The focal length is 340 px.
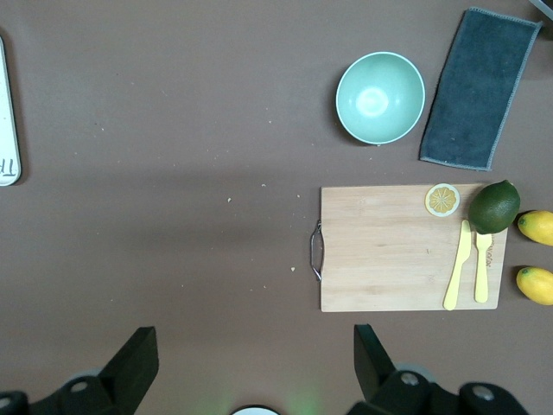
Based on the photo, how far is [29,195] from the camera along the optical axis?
601mm

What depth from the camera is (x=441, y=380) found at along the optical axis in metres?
0.66

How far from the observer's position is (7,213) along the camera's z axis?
60.9 centimetres

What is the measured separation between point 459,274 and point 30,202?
2.588ft

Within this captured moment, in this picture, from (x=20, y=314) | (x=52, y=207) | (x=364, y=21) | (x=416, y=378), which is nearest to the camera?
(x=416, y=378)

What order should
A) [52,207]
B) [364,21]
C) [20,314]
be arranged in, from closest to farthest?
1. [364,21]
2. [52,207]
3. [20,314]

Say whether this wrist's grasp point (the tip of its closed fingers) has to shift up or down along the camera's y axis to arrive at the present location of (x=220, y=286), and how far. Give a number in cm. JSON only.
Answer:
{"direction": "down", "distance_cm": 8.7}

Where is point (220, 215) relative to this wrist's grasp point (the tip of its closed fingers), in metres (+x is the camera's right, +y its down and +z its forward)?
(-0.092, -0.047, 0.436)

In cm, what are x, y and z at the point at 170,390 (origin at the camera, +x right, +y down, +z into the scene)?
(-22.4, 37.7, 68.8)

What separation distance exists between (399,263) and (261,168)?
30.0 centimetres

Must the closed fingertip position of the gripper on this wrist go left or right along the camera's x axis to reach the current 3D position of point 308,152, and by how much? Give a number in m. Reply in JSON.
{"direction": "right", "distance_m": 0.063}

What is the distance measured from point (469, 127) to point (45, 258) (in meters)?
0.80

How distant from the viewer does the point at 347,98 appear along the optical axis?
1.746ft

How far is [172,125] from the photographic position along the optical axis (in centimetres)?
56.7

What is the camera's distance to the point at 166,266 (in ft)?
2.05

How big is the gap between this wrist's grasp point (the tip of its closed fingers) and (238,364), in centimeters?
56.9

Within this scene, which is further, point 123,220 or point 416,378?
point 123,220

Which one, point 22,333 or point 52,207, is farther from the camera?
point 22,333

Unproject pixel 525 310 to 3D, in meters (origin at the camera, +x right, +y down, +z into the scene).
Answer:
(0.467, 0.192, 0.625)

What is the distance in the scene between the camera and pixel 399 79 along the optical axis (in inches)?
20.34

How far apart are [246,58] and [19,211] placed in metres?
0.50

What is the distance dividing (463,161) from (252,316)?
0.47m

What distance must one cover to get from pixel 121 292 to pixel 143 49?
44.0 centimetres

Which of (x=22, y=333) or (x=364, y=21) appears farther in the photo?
(x=22, y=333)

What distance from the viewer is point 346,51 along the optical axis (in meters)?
0.53

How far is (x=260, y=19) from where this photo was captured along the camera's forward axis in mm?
526

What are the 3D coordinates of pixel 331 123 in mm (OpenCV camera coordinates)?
(89, -143, 559)
